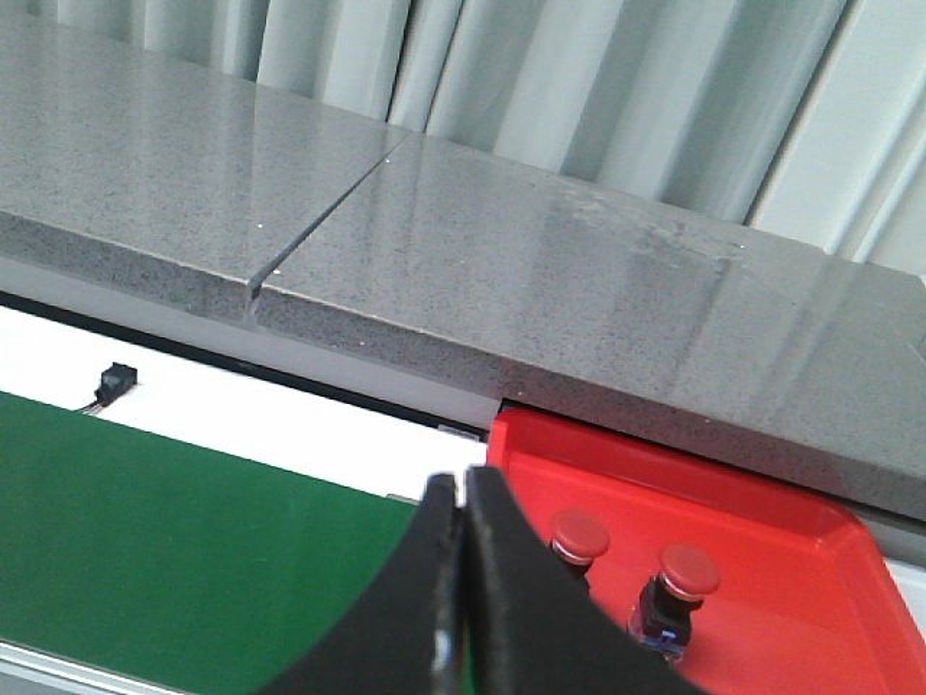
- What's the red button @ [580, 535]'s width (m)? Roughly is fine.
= 0.04
